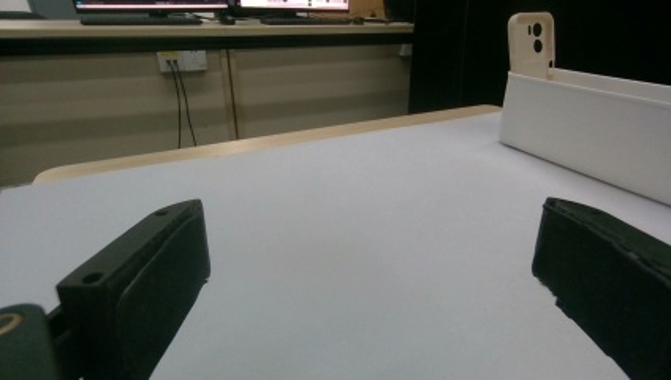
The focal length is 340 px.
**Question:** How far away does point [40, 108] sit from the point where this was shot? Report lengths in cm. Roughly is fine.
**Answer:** 114 cm

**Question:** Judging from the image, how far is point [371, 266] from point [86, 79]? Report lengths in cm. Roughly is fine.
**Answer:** 135 cm

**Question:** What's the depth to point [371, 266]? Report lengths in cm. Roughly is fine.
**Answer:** 25 cm

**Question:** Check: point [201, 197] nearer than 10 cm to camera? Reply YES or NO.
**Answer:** NO

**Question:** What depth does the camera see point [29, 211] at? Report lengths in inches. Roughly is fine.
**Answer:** 12 in

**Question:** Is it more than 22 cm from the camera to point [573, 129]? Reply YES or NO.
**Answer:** YES

